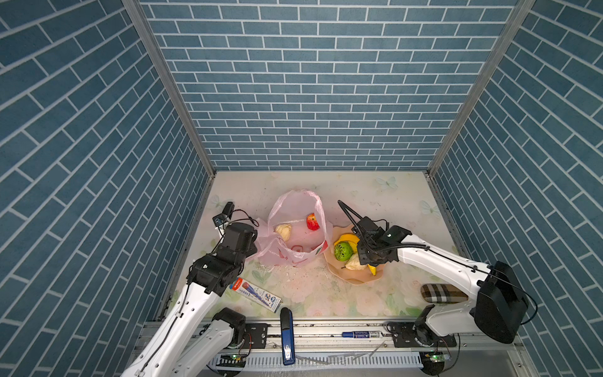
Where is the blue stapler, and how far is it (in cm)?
(287, 340), 71.3 cm
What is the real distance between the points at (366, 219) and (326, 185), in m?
0.526
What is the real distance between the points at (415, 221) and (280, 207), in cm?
62.6
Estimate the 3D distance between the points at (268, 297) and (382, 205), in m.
0.637
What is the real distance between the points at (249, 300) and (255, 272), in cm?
10.2
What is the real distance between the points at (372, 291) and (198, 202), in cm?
90.7
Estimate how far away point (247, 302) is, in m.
0.822
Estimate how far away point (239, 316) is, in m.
0.674
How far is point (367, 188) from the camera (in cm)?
117.3
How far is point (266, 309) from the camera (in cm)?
80.2
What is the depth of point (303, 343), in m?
0.741
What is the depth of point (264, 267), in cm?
90.1
